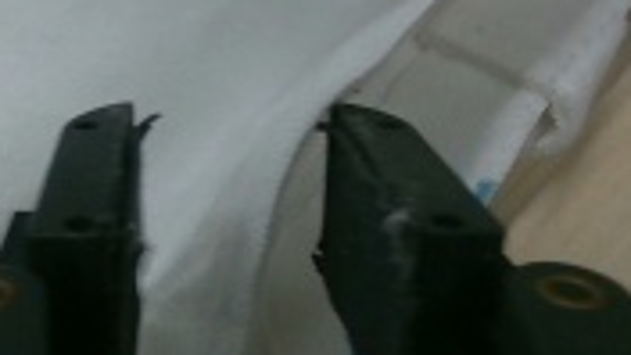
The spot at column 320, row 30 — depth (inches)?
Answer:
6.3 in
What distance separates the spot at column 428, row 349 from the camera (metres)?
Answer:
0.080 m
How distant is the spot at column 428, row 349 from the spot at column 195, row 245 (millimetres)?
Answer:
59 mm
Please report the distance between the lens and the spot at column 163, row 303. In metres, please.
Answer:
0.127 m
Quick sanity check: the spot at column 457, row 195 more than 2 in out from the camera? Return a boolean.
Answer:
true
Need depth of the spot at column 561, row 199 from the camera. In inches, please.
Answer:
5.8 in
